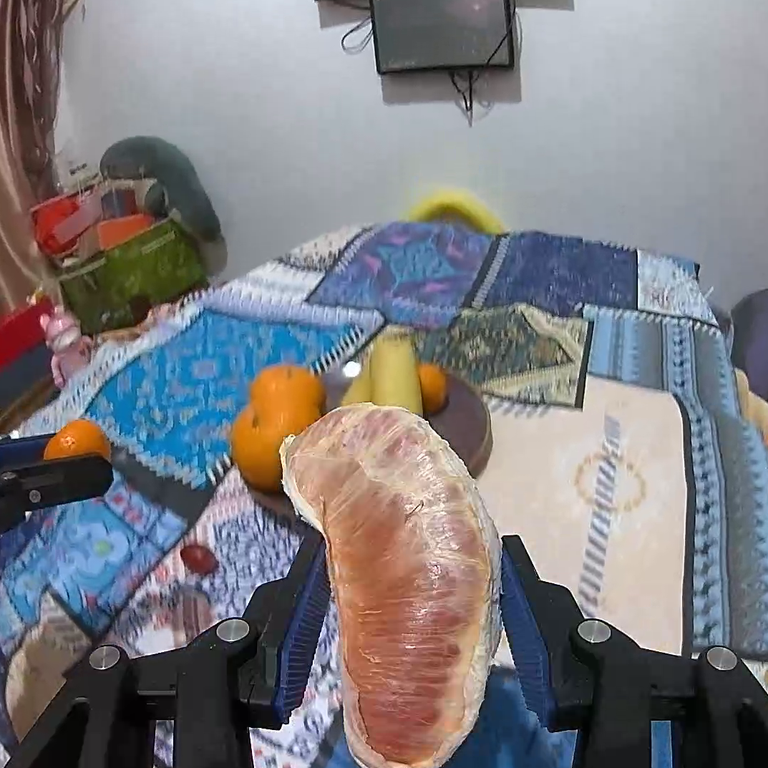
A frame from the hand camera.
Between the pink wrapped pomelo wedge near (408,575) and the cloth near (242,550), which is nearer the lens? Going with the pink wrapped pomelo wedge.
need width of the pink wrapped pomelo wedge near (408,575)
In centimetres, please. 4.2 cm
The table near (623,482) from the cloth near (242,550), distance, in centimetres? It's about 26.4 cm.
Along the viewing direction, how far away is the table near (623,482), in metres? Depth: 0.286 m.
